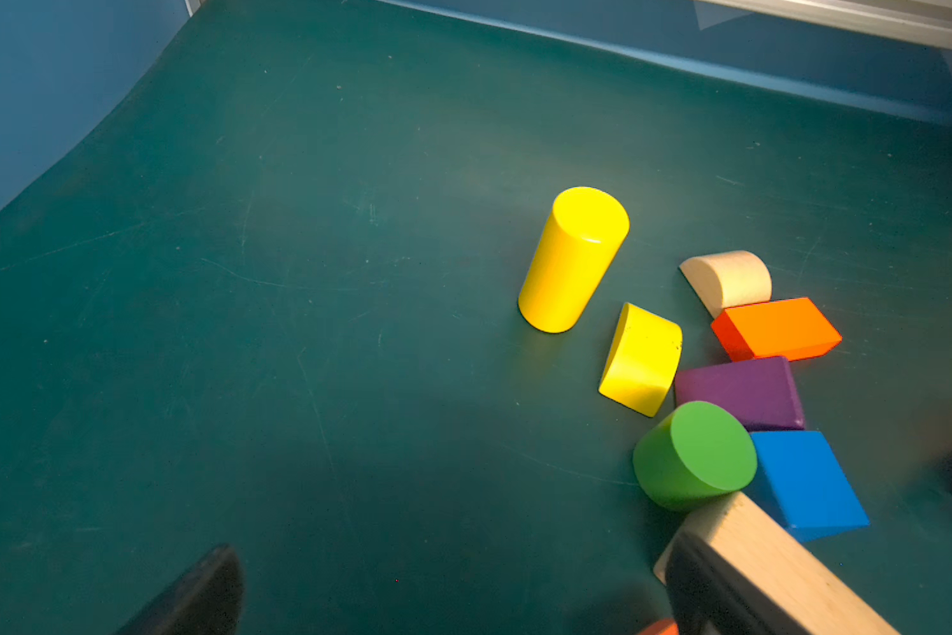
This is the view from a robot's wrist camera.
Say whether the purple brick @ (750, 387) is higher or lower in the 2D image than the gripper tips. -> higher
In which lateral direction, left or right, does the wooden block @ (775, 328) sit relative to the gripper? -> right
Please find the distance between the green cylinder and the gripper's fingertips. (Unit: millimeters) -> ~95 mm
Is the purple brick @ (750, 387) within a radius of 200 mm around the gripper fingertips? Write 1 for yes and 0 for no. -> 1
